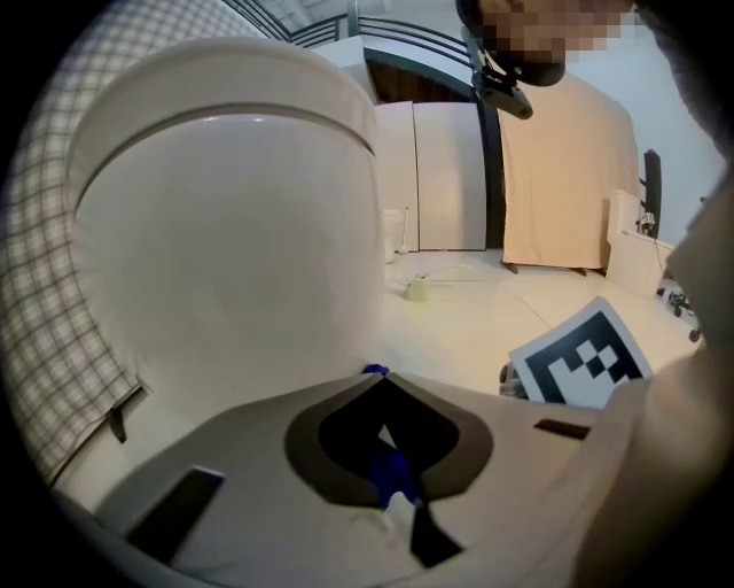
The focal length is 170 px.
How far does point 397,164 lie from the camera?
1.515 m

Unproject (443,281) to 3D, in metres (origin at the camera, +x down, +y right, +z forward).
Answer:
(-0.059, 0.408, 1.004)

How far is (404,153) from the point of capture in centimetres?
146.1

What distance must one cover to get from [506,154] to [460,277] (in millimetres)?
957

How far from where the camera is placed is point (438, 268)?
1.260 meters

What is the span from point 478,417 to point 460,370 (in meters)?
0.470

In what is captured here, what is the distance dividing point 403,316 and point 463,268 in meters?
0.821

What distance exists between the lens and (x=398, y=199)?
1.646 m

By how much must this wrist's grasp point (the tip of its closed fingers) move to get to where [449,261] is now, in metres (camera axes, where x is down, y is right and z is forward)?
(-0.316, 0.623, 1.304)

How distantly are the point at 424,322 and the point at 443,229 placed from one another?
1409 mm

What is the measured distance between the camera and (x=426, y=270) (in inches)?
47.81

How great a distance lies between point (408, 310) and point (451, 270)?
65.5cm

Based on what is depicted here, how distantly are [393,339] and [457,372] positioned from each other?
0.754ft

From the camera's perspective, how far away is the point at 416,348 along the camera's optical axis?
21.04 inches

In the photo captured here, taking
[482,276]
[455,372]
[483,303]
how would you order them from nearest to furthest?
[455,372] < [483,303] < [482,276]

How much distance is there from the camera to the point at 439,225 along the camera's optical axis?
1699mm

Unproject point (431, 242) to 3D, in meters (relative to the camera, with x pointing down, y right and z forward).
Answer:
(-0.527, 0.604, 1.780)

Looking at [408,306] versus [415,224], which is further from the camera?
[415,224]

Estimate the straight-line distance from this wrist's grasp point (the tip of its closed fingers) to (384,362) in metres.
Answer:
0.414

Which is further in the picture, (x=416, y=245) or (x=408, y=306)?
(x=416, y=245)

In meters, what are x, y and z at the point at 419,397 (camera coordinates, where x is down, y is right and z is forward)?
(0.053, 0.022, 0.077)

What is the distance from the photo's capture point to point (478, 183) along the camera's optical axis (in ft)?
4.806

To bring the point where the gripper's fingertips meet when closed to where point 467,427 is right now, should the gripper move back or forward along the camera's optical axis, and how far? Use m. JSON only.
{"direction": "back", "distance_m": 0.062}

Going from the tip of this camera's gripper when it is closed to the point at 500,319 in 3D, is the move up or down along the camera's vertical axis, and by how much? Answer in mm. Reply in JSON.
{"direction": "down", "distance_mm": 64}

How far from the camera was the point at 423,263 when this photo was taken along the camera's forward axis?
1385mm

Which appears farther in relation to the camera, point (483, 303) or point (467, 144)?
point (467, 144)

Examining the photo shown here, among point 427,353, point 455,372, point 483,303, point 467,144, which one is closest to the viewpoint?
point 455,372
